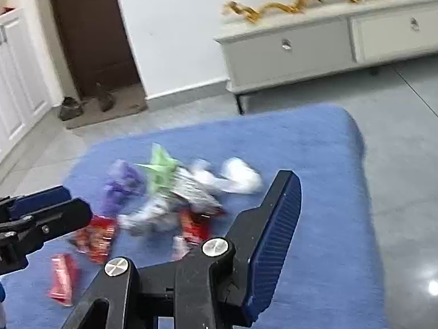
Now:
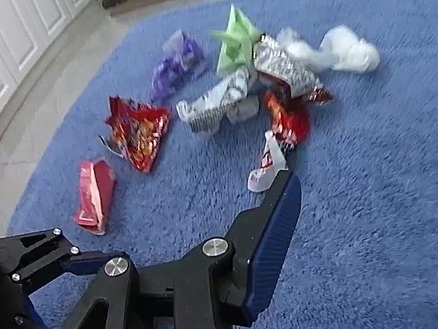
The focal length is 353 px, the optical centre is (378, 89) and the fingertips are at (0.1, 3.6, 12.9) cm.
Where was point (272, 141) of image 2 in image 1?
[183, 244]
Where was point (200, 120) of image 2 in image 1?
[136, 228]
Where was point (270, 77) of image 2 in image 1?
[183, 199]
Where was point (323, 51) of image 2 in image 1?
[224, 178]
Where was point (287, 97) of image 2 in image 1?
[195, 213]
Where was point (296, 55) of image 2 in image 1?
[203, 182]
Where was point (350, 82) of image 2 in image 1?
[241, 200]
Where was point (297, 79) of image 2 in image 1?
[201, 201]
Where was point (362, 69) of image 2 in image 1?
[248, 191]
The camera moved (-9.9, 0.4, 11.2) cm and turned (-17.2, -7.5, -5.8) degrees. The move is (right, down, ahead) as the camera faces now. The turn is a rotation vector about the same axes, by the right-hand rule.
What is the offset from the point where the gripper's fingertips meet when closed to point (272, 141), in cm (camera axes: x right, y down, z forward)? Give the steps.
In image 1: (183, 244)
Lens distortion: too large to triangulate
Estimated depth ≈ 25.5 cm
Right of the camera ≈ -7.9 cm
Down from the camera ≈ 3.9 cm
From the fingertips = (right, down, depth) - fingertips = (-7.9, 3.9, 25.5) - (0.1, 3.6, 12.9) = (-8.0, 0.3, 12.6) cm
Is that point where the fingertips would close? no
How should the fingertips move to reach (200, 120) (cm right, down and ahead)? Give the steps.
In image 1: (136, 228)
Lens distortion: too large to triangulate
Estimated depth ≈ 27.0 cm
Right of the camera ≈ -15.0 cm
Down from the camera ≈ 2.7 cm
From the fingertips = (right, down, depth) - fingertips = (-15.0, 2.7, 27.0) - (0.1, 3.6, 12.9) = (-15.1, -0.9, 14.1) cm
Is that point where the fingertips would close? no
